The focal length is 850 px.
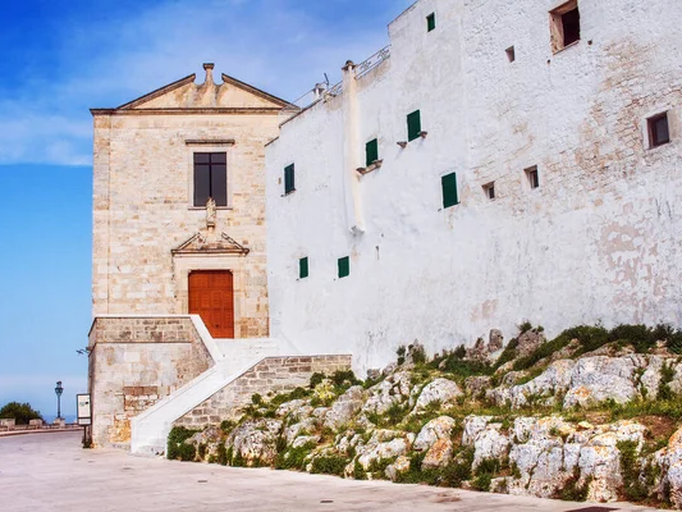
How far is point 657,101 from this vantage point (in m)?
15.3

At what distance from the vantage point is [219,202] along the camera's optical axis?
2963 cm

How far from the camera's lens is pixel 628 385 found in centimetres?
1328

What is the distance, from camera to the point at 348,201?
2349 centimetres

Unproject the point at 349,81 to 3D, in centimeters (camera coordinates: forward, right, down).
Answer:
(2392, 25, -490)

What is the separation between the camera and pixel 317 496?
40.0 feet

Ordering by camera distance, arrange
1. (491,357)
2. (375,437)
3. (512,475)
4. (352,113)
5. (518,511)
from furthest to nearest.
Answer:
(352,113)
(491,357)
(375,437)
(512,475)
(518,511)

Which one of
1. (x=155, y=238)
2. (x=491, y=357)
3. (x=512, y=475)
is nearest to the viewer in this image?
(x=512, y=475)

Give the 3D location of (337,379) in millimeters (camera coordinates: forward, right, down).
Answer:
(22265, -101, 3227)

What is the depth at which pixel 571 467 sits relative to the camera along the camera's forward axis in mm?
11180

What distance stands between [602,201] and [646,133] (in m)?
1.54

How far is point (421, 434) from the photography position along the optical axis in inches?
554

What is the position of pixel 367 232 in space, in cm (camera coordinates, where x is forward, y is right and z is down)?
(2300, 72, -64)

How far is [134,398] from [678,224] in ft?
51.5

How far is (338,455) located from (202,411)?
5.70m

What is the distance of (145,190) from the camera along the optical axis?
29262mm

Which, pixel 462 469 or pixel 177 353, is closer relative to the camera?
pixel 462 469

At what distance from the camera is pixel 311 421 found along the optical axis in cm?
1768

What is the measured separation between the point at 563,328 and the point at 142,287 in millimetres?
16100

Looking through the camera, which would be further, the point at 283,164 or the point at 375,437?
the point at 283,164

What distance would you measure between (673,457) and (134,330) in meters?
17.7

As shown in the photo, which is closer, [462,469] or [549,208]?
[462,469]

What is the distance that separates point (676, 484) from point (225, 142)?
22427 mm
